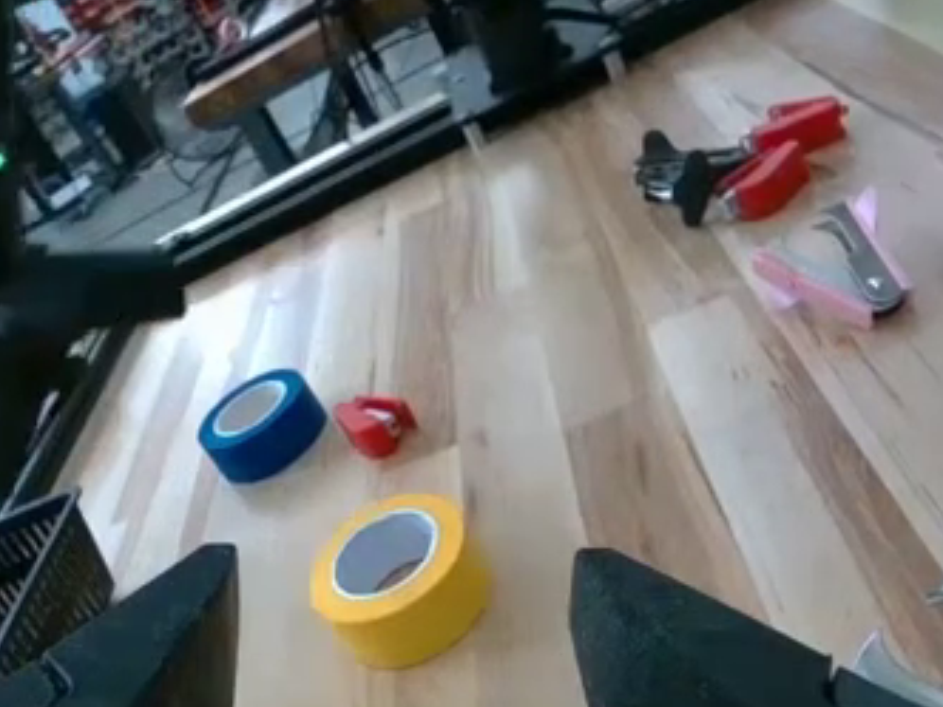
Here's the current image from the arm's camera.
### Suppose a fan blew on the blue tape roll @ x=265, y=421 from the side that faces away from the centre of the picture. Which way would it get pushed, left or right?
right

### If the photo were rotated a quarter turn clockwise, would the blue tape roll @ x=265, y=421 end up nearer the top or bottom?
top

### Sweeping upward from the bottom border of the picture, would the blue tape roll @ x=265, y=421 be reached before the yellow tape roll @ x=399, y=569?
no

